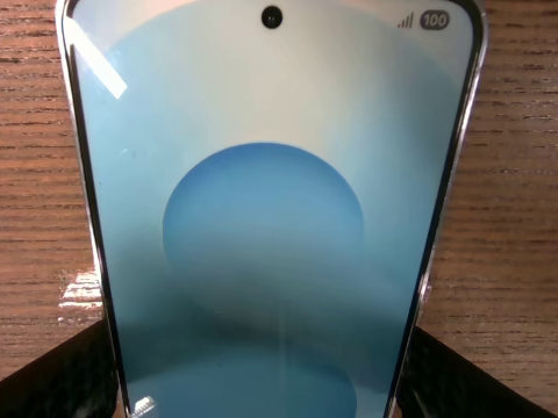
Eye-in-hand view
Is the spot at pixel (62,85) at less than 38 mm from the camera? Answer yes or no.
no
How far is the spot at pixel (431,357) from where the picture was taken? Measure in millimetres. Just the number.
81
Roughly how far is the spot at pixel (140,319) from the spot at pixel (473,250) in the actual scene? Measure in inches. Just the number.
3
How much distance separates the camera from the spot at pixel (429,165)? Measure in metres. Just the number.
0.07
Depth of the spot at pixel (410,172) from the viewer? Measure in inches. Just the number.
3
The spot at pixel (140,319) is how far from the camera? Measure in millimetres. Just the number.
78
